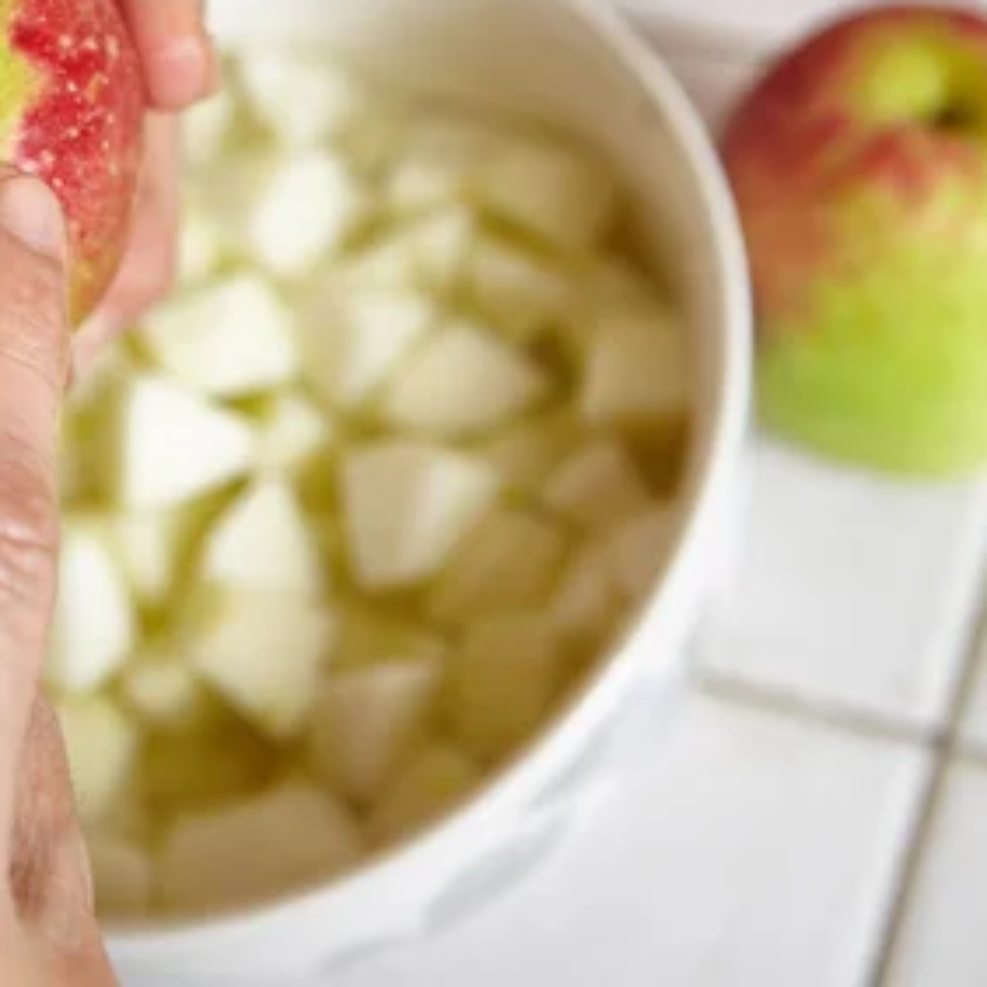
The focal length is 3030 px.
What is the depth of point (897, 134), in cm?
51.3
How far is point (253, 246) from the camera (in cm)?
55.9
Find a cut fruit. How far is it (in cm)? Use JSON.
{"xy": [257, 848], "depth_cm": 49.9}
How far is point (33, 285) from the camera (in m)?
0.40
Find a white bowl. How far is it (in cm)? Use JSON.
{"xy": [698, 253], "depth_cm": 50.7}
